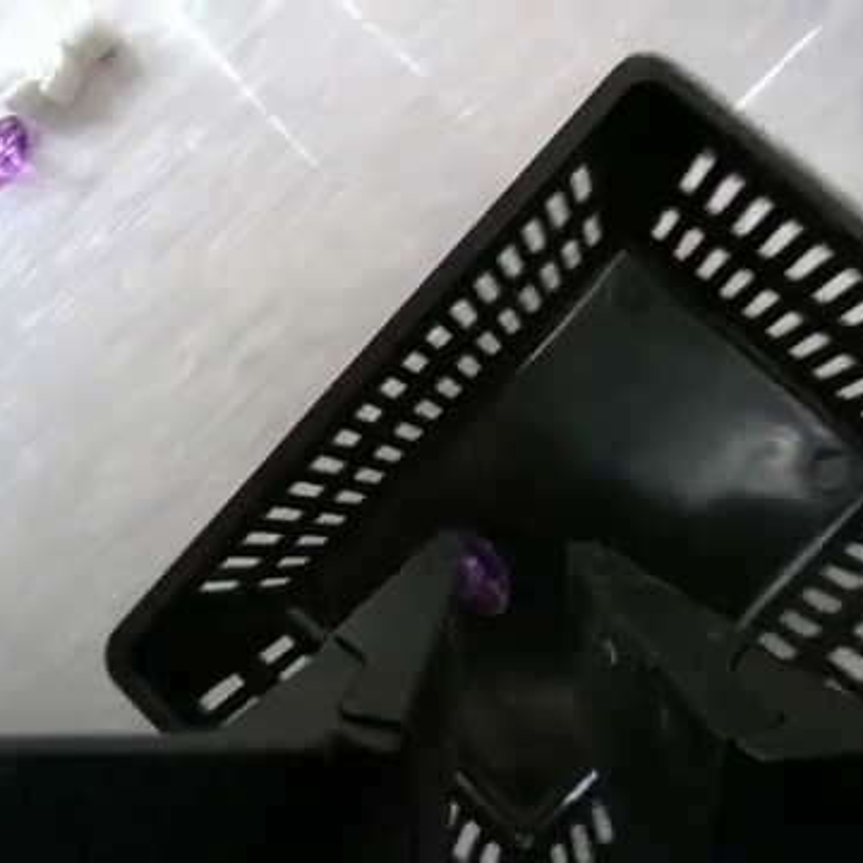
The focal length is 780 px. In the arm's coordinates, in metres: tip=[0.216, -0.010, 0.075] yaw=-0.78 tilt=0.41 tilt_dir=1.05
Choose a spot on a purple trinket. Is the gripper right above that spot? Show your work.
Purple trinket: pixel (485, 576)
Where the gripper would land: (525, 533)
Offset right in the picture: about -0.010 m
Offset up in the picture: about -0.010 m
Picture right, in the arm's axes = (cos(yaw), sin(yaw)) = (cos(-0.78), sin(-0.78)) = (0.711, -0.703)
Picture up, in the arm's axes = (-sin(yaw), cos(yaw)) = (0.703, 0.711)
Move = offset right * picture right + offset up * picture up = -0.010 * (0.711, -0.703) + (-0.010) * (0.703, 0.711) = (-0.014, 0.000) m
New position = tip + move = (0.216, -0.010) + (-0.014, 0.000) = (0.202, -0.010) m
Length of the move = sqrt((-0.014)^2 + 0.000^2) = 0.014 m
Lined up (within 0.02 m)? 0.014 < 0.02, so yes
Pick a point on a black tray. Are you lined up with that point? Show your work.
Black tray: pixel (679, 432)
Where the gripper would land: (525, 533)
Offset right in the picture: about 0.036 m
Offset up in the picture: about 0.025 m
Picture right, in the arm's axes = (cos(yaw), sin(yaw)) = (cos(-0.78), sin(-0.78)) = (0.711, -0.703)
Picture up, in the arm's axes = (-sin(yaw), cos(yaw)) = (0.703, 0.711)
Move = offset right * picture right + offset up * picture up = 0.036 * (0.711, -0.703) + 0.025 * (0.703, 0.711) = (0.043, -0.008) m
New position = tip + move = (0.216, -0.010) + (0.043, -0.008) = (0.259, -0.018) m
Length of the move = sqrt(0.043^2 + (-0.008)^2) = 0.044 m
Lined up (within 0.02 m)? 0.044 >= 0.02, so no
